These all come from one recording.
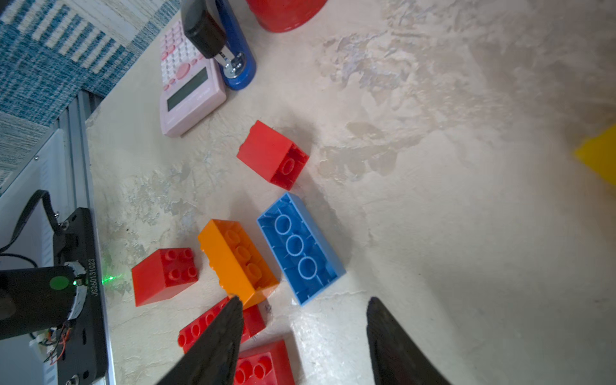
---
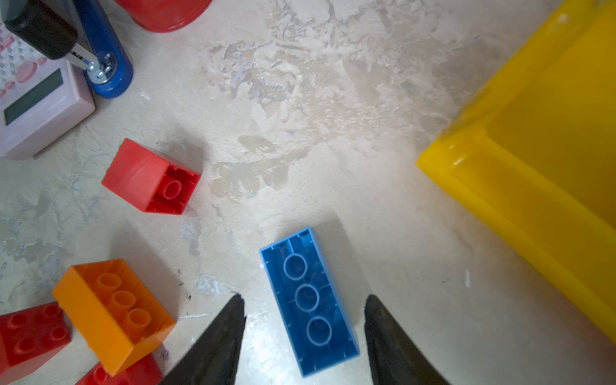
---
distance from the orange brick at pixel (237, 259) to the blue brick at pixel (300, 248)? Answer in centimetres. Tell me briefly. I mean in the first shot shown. About 4.7cm apart.
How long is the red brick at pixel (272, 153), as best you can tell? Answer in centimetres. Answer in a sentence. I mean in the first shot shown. I'd guess 5.0cm.
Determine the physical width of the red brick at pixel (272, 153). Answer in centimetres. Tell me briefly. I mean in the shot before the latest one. Approximately 3.2cm.
